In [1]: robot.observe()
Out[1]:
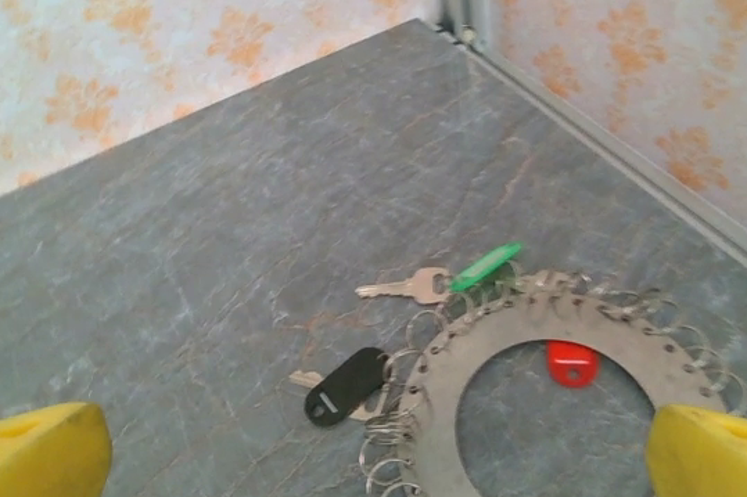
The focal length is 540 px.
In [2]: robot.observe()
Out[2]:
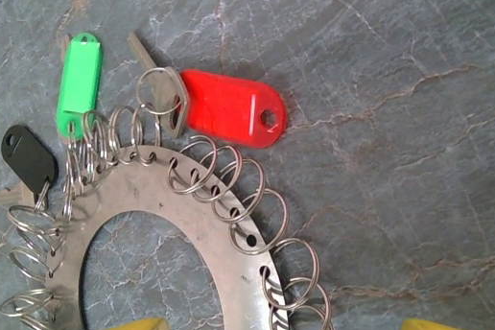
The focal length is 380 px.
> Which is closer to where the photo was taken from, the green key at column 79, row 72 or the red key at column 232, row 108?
The red key.
